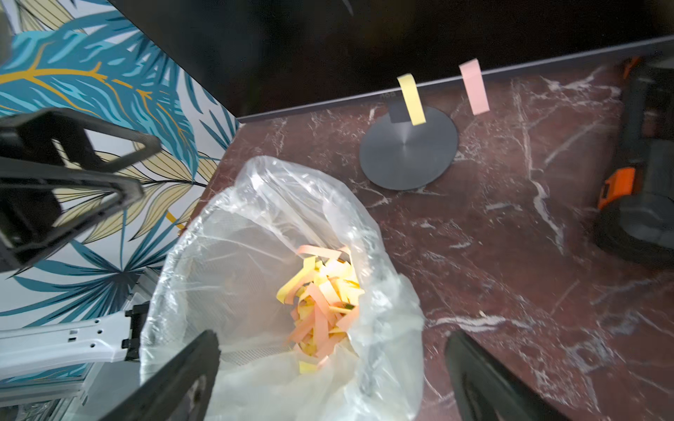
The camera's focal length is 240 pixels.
How far in front of the tool tip does the pink sticky note seen at (471,72) sit along the approach axis, ignoring sideways offset in cm? Leave out the unit. 27.2
Left or right: where is the pink sticky note seen at (471,72) relative to the jaws? right
how far up or down should you move the gripper, in its own frame, to line up on the pink sticky note seen at (471,72) in cm? up by 9.6
